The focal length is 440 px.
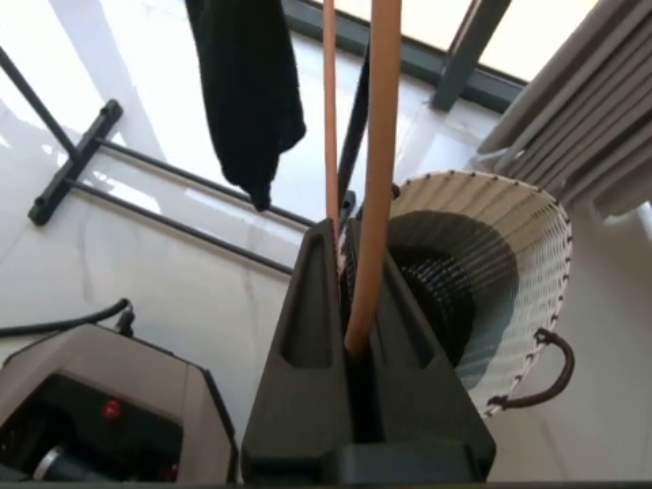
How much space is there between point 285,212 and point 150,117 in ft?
1.592

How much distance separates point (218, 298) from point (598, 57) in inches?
39.06

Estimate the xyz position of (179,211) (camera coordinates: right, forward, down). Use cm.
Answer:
(-38.6, 113.7, -8.9)

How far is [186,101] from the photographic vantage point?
1.244 meters

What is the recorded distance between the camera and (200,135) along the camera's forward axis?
47.82 inches

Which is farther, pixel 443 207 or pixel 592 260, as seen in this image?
pixel 592 260

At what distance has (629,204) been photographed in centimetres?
122.5

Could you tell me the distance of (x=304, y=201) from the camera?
46.77 inches

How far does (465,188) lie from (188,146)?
77.2cm

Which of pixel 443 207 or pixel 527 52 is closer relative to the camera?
pixel 443 207

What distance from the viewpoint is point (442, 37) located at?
1.428m

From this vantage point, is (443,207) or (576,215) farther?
(576,215)

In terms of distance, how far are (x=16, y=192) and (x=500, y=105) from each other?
1.412 m

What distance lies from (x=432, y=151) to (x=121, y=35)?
100.4 cm

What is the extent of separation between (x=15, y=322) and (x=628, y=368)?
1515 mm

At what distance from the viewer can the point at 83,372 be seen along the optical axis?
29.27 inches

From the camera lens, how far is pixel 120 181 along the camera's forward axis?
114.2cm

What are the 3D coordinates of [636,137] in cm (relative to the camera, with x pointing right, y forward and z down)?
(71.9, 105.0, -24.8)

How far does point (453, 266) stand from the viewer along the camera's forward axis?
1051 millimetres

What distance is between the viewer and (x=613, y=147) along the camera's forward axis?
3.668 feet

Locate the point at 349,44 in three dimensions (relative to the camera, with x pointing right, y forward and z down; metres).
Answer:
(0.071, 1.349, -0.616)
